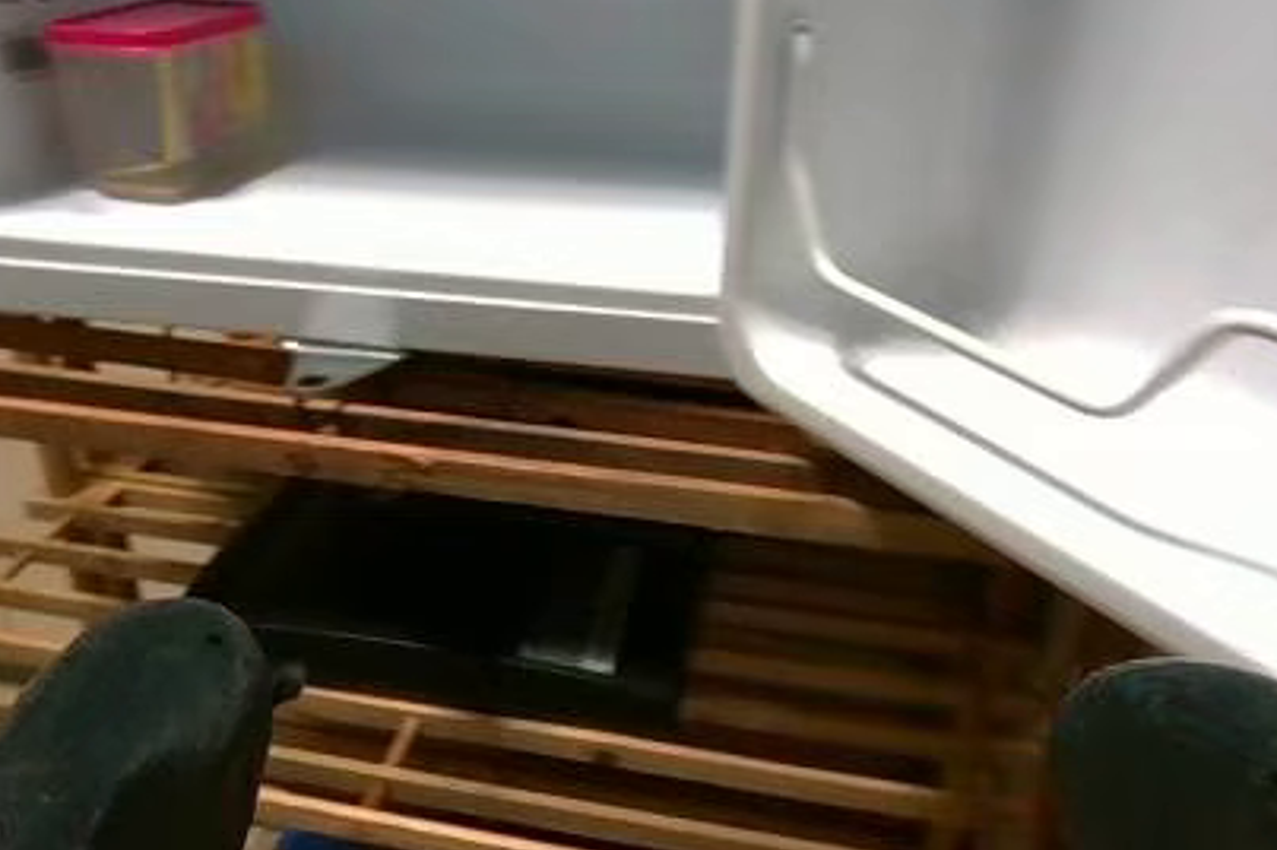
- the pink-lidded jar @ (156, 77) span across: 8.9 cm
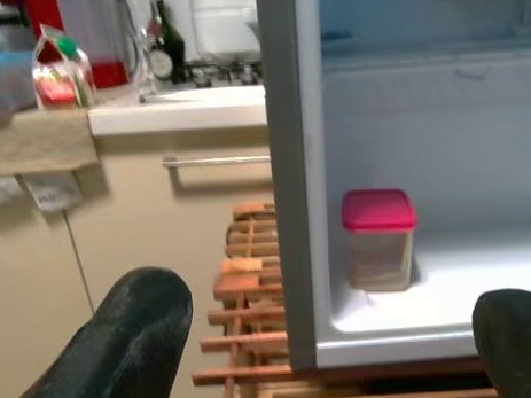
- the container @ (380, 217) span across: 5.3 cm
